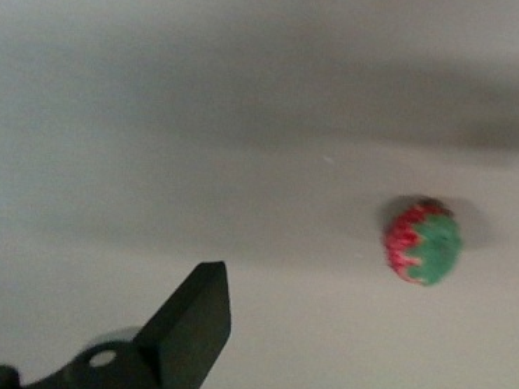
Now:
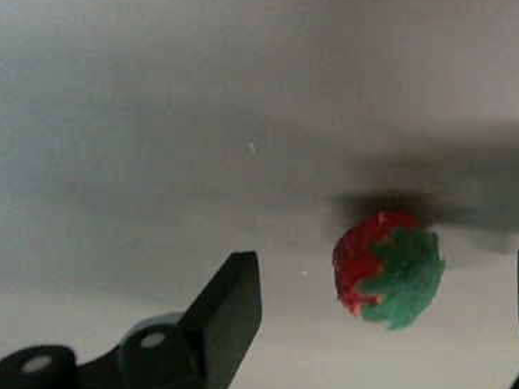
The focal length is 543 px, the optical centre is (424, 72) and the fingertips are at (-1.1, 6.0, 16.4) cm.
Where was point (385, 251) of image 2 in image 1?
[421, 231]
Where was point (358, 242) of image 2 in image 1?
[400, 225]
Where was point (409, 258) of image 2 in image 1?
[439, 235]
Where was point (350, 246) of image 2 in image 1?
[394, 228]
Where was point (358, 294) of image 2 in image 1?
[400, 261]
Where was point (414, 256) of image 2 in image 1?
[443, 234]
